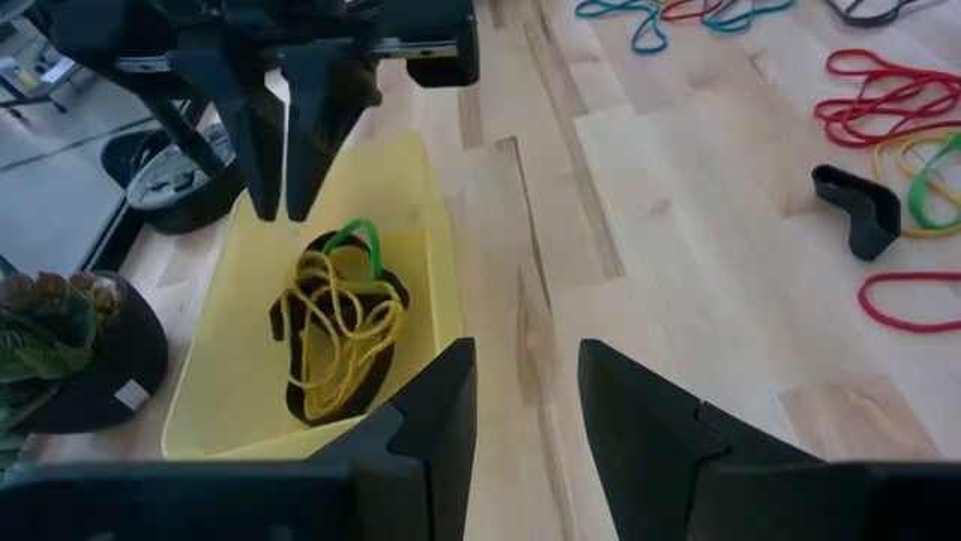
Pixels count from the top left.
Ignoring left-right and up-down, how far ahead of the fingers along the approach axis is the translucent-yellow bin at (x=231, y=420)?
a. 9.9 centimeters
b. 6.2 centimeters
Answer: a
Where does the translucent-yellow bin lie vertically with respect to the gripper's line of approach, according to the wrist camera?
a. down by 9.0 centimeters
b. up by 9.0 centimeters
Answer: a
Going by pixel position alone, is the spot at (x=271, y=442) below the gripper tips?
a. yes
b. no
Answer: a
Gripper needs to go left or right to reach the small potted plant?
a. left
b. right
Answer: a
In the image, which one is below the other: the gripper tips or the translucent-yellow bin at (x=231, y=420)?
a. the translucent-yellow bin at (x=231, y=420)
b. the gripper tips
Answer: a
